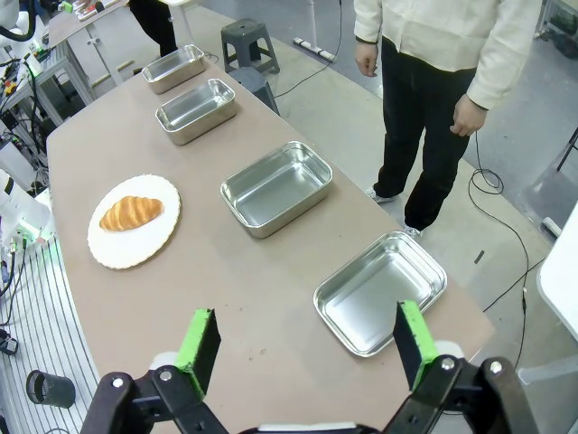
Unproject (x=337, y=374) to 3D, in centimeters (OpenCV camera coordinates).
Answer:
(7.1, 22.3, 44.5)

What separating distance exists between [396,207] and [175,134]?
1239 mm

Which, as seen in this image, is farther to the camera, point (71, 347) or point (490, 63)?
point (71, 347)

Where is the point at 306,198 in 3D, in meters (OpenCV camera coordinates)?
(0.029, -0.043, 0.549)

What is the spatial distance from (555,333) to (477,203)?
0.826 metres

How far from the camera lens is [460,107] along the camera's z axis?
73.2cm

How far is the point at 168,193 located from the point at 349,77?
6.732 feet

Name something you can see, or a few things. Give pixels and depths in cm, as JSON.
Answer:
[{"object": "croissant", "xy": [132, 214], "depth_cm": 59.5}, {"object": "pan", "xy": [380, 291], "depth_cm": 50.2}]

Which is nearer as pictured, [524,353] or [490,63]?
[490,63]

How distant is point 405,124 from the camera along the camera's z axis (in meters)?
1.128

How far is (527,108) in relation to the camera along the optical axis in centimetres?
194.7

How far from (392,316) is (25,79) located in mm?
2114

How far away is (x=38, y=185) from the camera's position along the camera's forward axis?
1835 millimetres

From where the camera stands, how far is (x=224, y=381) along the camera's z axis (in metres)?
0.456

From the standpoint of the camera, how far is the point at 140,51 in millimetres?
2685

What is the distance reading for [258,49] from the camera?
2.326 meters

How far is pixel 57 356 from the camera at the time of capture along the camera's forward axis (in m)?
0.639

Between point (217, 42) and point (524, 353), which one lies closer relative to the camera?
point (524, 353)
